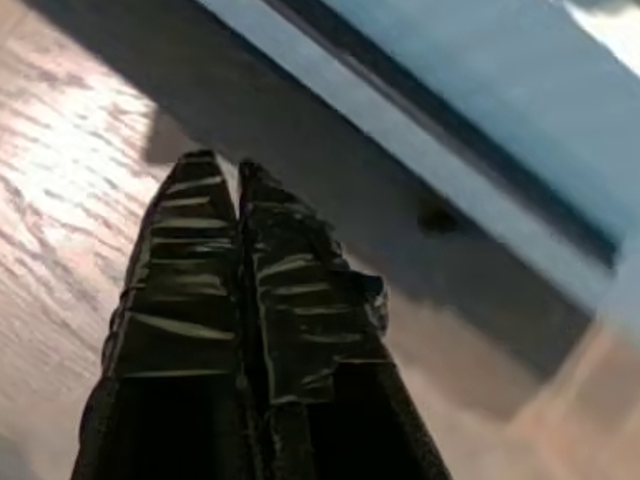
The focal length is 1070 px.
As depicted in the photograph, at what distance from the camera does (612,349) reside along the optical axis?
87.7 cm

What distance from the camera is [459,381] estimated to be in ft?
2.765

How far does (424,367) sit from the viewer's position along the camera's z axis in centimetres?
83.6

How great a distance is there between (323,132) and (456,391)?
0.221 metres

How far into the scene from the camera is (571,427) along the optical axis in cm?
86.6

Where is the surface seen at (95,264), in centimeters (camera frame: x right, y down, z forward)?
(-16.5, 1.8, 76.9)

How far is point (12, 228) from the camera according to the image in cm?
75.3

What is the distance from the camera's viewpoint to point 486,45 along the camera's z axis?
474 millimetres

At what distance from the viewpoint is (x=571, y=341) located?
86.8 cm

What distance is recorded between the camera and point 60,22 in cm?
76.5

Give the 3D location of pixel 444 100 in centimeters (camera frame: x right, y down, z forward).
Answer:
(5.8, -6.9, 55.2)

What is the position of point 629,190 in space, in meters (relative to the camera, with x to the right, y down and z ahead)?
(0.135, -0.022, 0.514)

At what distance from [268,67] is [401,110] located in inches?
10.45

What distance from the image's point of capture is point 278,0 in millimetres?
537
